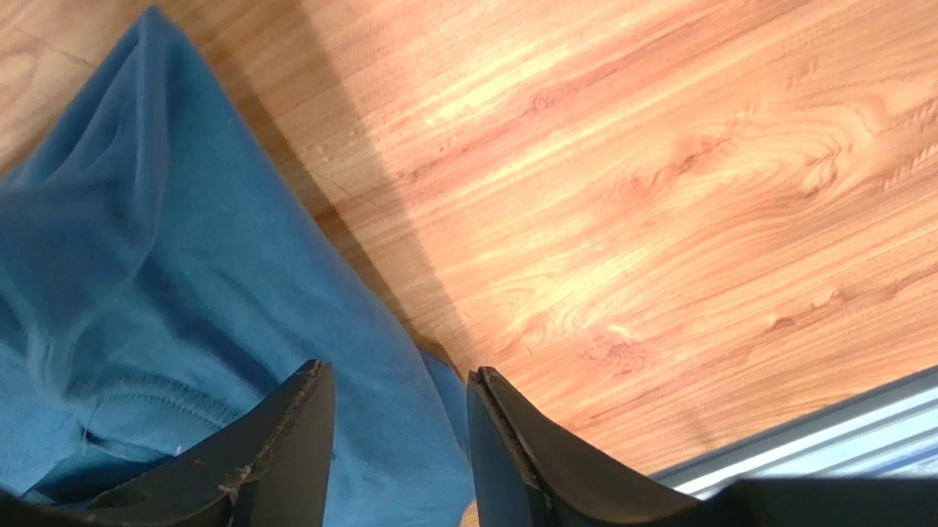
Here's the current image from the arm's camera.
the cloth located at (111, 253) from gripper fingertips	5.1in
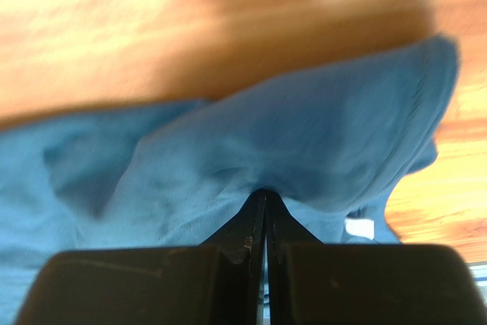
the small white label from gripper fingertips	2.8in
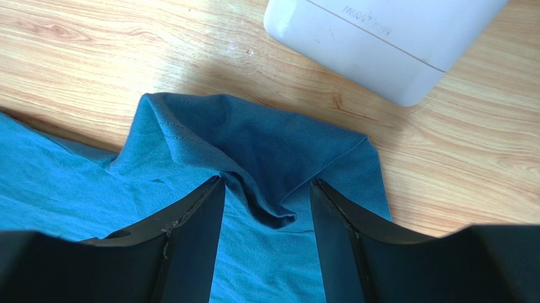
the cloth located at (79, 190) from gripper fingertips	7.8in
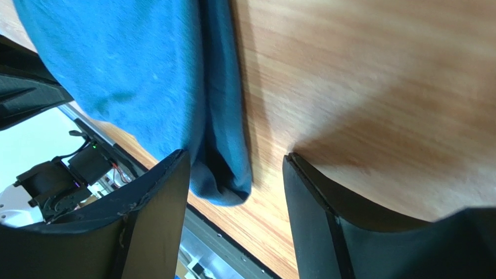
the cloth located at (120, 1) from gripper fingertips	3.5in
